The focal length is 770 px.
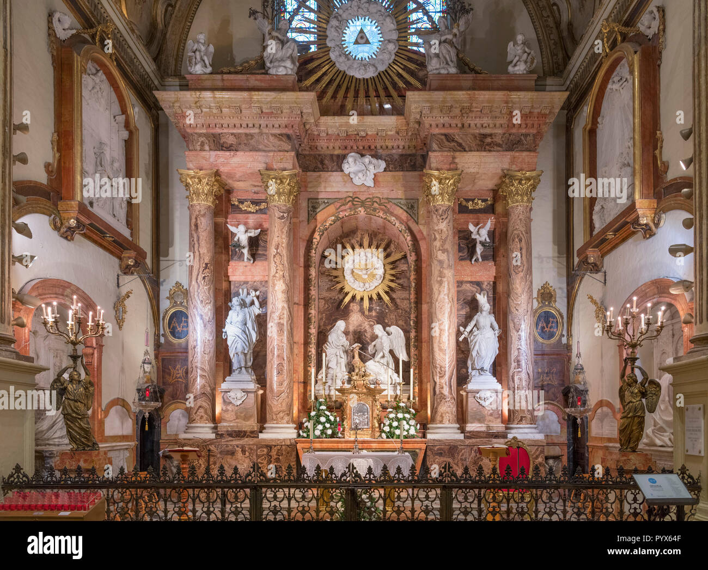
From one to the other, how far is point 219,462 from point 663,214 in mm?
10030

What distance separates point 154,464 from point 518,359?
8459mm

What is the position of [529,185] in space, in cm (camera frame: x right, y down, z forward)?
(395, -224, 1738)

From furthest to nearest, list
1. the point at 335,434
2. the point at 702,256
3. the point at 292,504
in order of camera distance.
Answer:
the point at 335,434 → the point at 292,504 → the point at 702,256

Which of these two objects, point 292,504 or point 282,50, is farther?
point 282,50

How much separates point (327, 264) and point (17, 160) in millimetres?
8824

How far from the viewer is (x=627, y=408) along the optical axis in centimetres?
1168

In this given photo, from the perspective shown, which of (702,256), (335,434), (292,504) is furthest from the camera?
(335,434)

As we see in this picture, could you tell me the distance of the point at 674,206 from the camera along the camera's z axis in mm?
12469

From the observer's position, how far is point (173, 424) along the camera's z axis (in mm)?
18188

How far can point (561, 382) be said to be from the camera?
18.3 metres

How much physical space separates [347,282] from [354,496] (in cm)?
1006

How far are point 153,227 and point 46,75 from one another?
234 inches

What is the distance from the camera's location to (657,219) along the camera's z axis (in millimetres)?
13258

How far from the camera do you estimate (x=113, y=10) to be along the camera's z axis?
1609 centimetres

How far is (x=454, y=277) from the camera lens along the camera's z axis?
17188 mm

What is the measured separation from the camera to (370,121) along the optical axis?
18016mm

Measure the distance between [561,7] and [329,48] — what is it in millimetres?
5870

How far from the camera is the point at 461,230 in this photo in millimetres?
18359

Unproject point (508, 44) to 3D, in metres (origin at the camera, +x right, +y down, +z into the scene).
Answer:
(3.57, -5.54, 17.81)

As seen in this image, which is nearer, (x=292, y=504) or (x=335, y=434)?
(x=292, y=504)

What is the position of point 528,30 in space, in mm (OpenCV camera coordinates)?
(4384, -6388, 19406)

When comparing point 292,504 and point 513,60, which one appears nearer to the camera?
point 292,504
